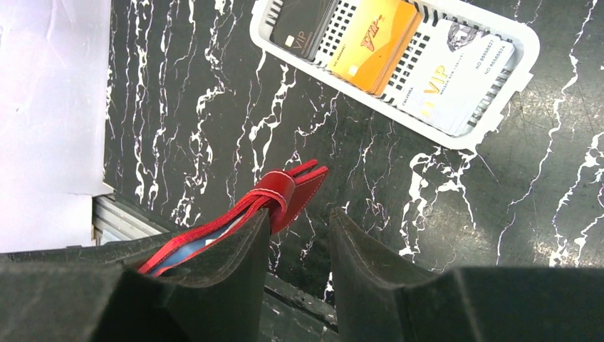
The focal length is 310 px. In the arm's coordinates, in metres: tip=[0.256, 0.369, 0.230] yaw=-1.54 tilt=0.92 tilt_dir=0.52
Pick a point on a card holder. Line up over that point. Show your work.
Card holder: at (285, 196)
Where the gripper would land: (401, 175)
Offset right in the image ~ -0.009 m
Offset up in the image ~ 0.008 m, after correcting for the viewing angle (in raw pixels, the point is below the landing spot)
Image right, in the arm's axes = (cos(yaw), sin(yaw)) = (cos(-1.54), sin(-1.54)) = (0.031, -1.000)
Image up, in the arm's axes = (-sin(yaw), cos(yaw)) = (1.000, 0.031)
Move = offset right * image right + offset up * image up = -0.009 * (0.031, -1.000) + 0.008 * (1.000, 0.031) = (0.008, 0.009) m
Goal = tip + move = (0.256, 0.369) + (0.008, 0.009) = (0.264, 0.378) m
Distance to move = sqrt(0.008**2 + 0.009**2) = 0.012 m
Already lined up (within 0.02 m)? 0.012 < 0.02, so yes
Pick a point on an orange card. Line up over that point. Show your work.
Orange card: at (374, 43)
Where the gripper would land: (401, 175)
Offset right in the image ~ -0.023 m
Offset up in the image ~ 0.134 m
Image right, in the arm's axes = (cos(yaw), sin(yaw)) = (cos(-1.54), sin(-1.54)) = (0.031, -1.000)
Image up, in the arm's axes = (-sin(yaw), cos(yaw)) = (1.000, 0.031)
Move = offset right * image right + offset up * image up = -0.023 * (0.031, -1.000) + 0.134 * (1.000, 0.031) = (0.133, 0.027) m
Goal = tip + move = (0.256, 0.369) + (0.133, 0.027) = (0.389, 0.396) m
Distance to move = sqrt(0.133**2 + 0.027**2) = 0.136 m
Already lined up (within 0.02 m)? 0.136 >= 0.02, so no
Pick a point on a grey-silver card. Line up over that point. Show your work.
Grey-silver card: at (456, 72)
Where the gripper would land: (401, 175)
Offset right in the image ~ 0.052 m
Offset up in the image ~ 0.098 m
Image right, in the arm's axes = (cos(yaw), sin(yaw)) = (cos(-1.54), sin(-1.54)) = (0.031, -1.000)
Image up, in the arm's axes = (-sin(yaw), cos(yaw)) = (1.000, 0.031)
Move = offset right * image right + offset up * image up = 0.052 * (0.031, -1.000) + 0.098 * (1.000, 0.031) = (0.100, -0.049) m
Goal = tip + move = (0.256, 0.369) + (0.100, -0.049) = (0.356, 0.320) m
Distance to move = sqrt(0.100**2 + (-0.049)**2) = 0.111 m
Already lined up (within 0.02 m)? 0.111 >= 0.02, so no
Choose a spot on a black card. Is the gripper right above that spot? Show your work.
Black card: at (303, 25)
Where the gripper would land: (401, 175)
Offset right in the image ~ -0.106 m
Offset up in the image ~ 0.167 m
Image right, in the arm's axes = (cos(yaw), sin(yaw)) = (cos(-1.54), sin(-1.54)) = (0.031, -1.000)
Image up, in the arm's axes = (-sin(yaw), cos(yaw)) = (1.000, 0.031)
Move = offset right * image right + offset up * image up = -0.106 * (0.031, -1.000) + 0.167 * (1.000, 0.031) = (0.164, 0.111) m
Goal = tip + move = (0.256, 0.369) + (0.164, 0.111) = (0.420, 0.480) m
Distance to move = sqrt(0.164**2 + 0.111**2) = 0.198 m
Lined up (within 0.02 m)? 0.198 >= 0.02, so no
